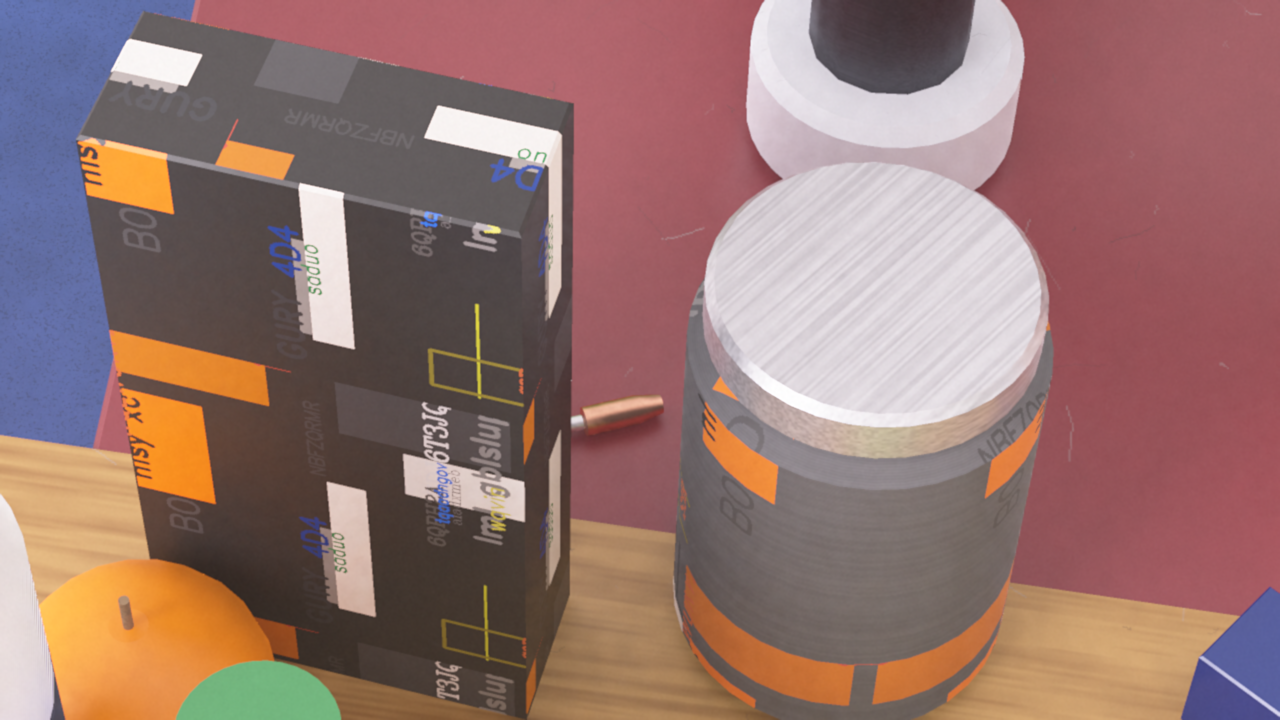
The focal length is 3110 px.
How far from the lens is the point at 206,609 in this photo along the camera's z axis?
2.312 feet

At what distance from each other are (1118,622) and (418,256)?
23.7cm

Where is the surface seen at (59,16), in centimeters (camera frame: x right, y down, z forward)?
(-35.9, -21.2, 192.3)

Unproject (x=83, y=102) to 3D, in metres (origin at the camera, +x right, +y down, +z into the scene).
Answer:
(-0.336, -0.156, 1.878)

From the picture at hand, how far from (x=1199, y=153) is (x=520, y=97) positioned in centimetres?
30.0

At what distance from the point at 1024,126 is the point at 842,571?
0.225m

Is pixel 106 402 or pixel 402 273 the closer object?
pixel 402 273

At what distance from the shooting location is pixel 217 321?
659 millimetres

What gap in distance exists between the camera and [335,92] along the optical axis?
0.633 meters

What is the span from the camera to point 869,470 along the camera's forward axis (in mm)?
667

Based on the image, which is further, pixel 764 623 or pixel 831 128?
pixel 831 128

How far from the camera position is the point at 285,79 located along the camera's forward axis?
63.5 cm

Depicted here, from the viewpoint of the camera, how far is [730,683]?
0.747 metres

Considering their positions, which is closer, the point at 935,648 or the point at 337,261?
the point at 337,261

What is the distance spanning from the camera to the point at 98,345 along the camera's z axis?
176.2 centimetres

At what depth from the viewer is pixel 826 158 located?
839 mm

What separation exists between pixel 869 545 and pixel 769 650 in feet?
0.177

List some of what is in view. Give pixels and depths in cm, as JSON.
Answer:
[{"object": "box", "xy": [345, 348], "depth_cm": 65.4}]
